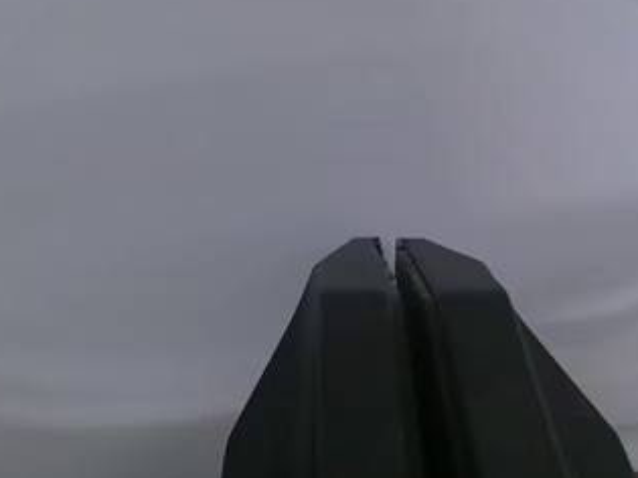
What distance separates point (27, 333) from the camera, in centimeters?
8.9

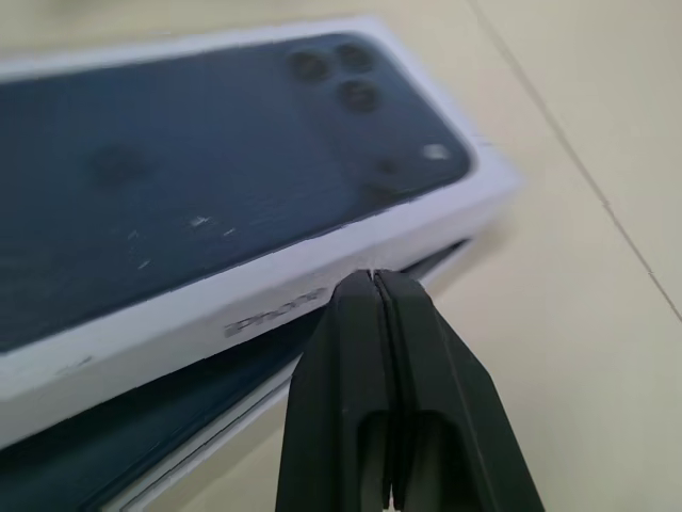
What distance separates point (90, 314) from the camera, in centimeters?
8.4

